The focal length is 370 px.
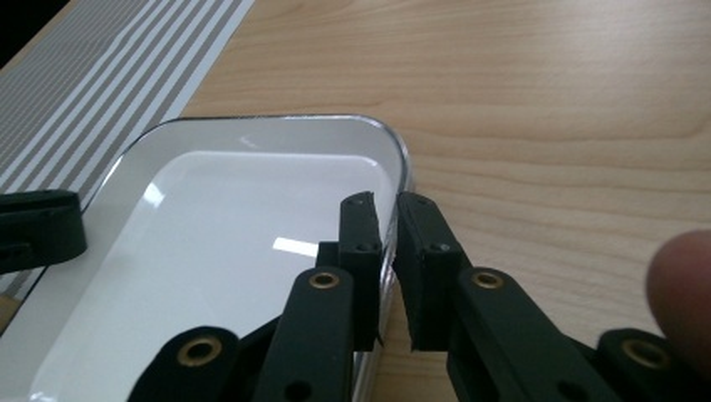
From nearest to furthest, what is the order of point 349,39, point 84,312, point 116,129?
point 84,312 < point 349,39 < point 116,129

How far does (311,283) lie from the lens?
0.217 feet

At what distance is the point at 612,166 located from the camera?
13.4cm

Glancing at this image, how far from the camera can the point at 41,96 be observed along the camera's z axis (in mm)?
331

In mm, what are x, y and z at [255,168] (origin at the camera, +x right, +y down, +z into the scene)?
(-49, -16, 180)

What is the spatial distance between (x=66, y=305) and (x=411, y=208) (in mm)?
177

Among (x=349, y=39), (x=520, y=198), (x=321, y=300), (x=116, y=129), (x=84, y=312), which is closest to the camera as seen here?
(x=321, y=300)

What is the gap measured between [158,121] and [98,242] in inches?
3.96

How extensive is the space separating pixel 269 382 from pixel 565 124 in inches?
5.98

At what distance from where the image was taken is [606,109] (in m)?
0.146

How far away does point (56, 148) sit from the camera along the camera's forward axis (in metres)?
0.274

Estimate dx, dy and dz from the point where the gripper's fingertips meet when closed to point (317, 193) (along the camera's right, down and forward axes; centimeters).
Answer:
(-2.5, -1.0, 4.8)

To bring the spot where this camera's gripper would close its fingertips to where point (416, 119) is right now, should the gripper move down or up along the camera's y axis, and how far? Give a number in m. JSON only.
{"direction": "up", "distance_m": 0.045}

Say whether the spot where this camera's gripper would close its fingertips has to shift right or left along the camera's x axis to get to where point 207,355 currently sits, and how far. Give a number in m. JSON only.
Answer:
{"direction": "left", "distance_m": 0.030}

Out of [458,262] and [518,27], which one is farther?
[518,27]

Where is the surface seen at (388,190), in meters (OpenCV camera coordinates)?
(0.013, -0.004, 0.142)

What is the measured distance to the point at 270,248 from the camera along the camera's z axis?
154 millimetres

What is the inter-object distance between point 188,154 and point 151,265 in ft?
0.201

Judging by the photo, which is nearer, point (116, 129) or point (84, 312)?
point (84, 312)

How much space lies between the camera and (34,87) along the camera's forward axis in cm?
34.6

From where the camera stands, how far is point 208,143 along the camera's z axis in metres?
0.190

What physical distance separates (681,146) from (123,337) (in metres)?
0.233

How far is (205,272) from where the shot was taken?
0.161 m

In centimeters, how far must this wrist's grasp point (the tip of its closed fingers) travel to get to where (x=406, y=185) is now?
1.4

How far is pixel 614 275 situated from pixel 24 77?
50.8 centimetres

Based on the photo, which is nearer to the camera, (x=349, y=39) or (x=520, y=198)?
(x=520, y=198)

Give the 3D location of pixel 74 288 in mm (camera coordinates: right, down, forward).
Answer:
(-135, 43, 174)
